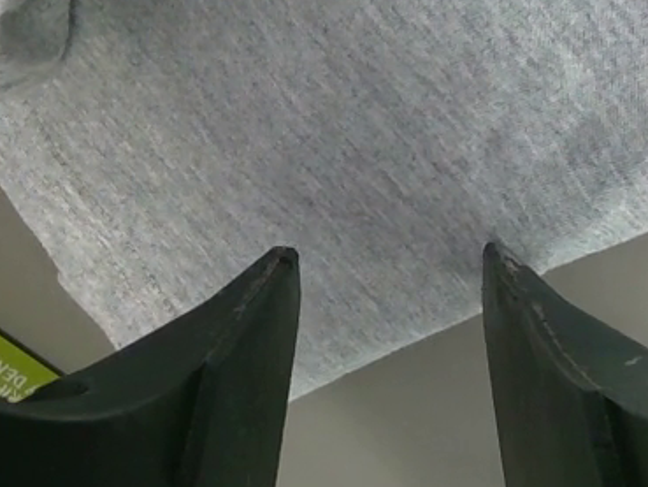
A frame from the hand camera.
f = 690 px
camera-to-pixel (x=237, y=30) distance (meters):
0.140
d(pixel (x=108, y=206), pixel (x=510, y=127)) (meters):
0.101
pixel (x=90, y=64) distance to camera (meters):
0.156
greater camera distance (pixel (x=50, y=408), pixel (x=316, y=306)):
pixel (x=316, y=306)
pixel (x=237, y=30) / pixel (x=90, y=64) distance (meters):
0.038
pixel (x=174, y=472) / pixel (x=316, y=306) distance (meters):
0.105
